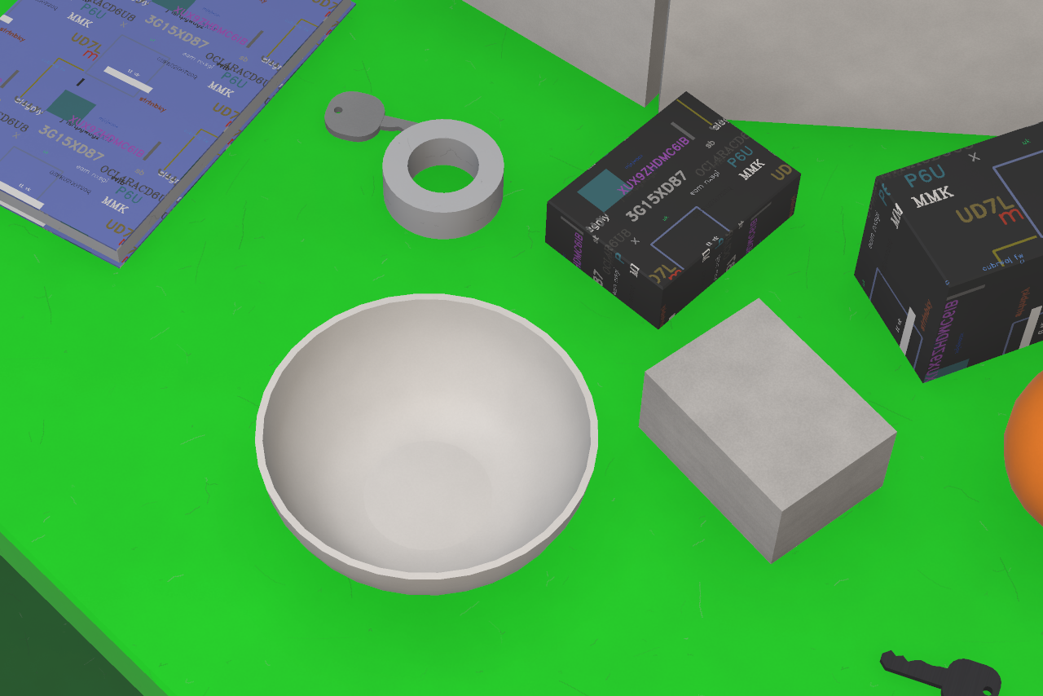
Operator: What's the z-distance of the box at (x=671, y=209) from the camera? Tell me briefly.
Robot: Approximately 1055 mm.
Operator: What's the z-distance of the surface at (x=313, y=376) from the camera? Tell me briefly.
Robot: Approximately 994 mm.
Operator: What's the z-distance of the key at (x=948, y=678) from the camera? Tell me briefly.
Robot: Approximately 954 mm.
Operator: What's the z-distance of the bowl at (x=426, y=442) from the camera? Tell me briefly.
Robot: Approximately 1012 mm.
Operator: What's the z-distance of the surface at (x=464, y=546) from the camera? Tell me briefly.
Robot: Approximately 983 mm.
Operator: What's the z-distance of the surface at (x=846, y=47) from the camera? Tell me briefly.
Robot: Approximately 1077 mm.
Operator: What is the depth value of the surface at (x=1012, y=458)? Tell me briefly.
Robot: Approximately 970 mm.
